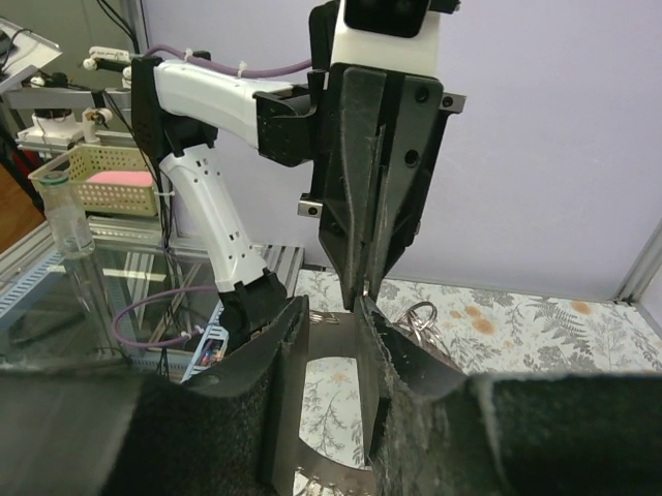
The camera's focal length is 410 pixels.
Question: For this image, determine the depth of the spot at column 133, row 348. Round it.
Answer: 25 inches

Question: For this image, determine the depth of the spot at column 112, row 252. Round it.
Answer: 34 inches

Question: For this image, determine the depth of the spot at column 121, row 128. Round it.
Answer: 49 inches

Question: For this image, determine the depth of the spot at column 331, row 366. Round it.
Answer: 25 inches

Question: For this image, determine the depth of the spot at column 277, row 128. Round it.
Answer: 14 inches

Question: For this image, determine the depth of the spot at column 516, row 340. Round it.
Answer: 29 inches

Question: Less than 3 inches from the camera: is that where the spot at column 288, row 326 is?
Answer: No

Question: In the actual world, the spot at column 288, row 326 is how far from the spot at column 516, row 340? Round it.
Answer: 28 inches

